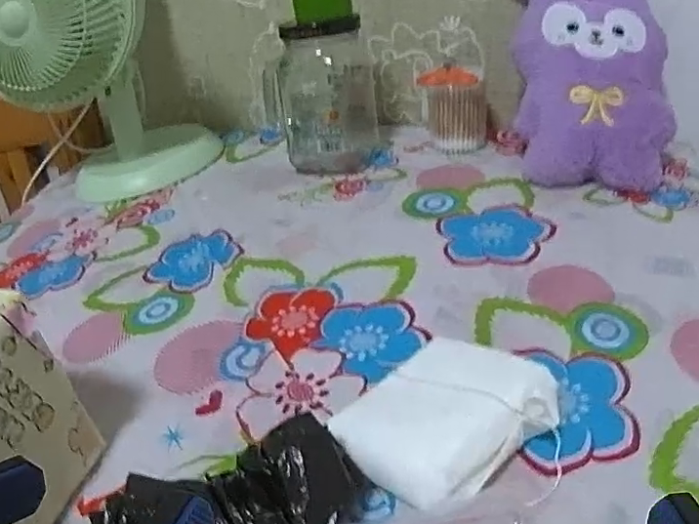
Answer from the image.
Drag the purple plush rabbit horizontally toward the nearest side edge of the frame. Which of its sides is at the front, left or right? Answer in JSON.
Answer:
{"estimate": "right"}
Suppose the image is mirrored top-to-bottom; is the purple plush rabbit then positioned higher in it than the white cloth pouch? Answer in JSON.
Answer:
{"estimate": "no"}
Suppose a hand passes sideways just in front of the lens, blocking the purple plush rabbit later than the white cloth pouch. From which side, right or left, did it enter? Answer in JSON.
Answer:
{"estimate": "left"}
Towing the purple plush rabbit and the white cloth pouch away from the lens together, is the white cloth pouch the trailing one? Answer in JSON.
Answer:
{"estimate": "yes"}
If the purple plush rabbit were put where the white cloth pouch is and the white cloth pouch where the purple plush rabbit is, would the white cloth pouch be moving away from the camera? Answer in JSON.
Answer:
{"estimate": "yes"}
